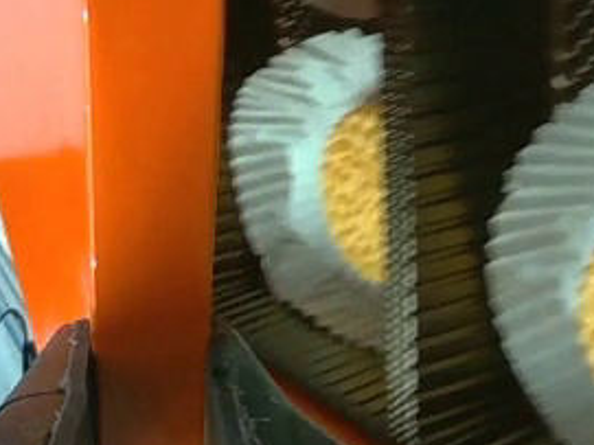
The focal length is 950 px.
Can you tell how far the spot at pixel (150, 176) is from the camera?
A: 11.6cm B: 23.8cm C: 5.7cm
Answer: A: 11.6cm
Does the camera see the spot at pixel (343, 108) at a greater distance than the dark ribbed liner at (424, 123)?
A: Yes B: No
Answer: A: Yes
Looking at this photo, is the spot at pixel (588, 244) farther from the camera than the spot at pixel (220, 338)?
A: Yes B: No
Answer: A: Yes
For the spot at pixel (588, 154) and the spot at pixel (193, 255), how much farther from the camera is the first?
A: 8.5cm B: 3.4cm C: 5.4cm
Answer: A: 8.5cm
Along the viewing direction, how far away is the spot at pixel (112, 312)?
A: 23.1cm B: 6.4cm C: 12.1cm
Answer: C: 12.1cm
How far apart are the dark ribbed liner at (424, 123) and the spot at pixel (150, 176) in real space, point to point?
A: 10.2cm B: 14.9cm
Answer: A: 10.2cm
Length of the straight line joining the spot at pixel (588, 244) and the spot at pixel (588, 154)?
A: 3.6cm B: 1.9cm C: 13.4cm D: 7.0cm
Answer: B: 1.9cm
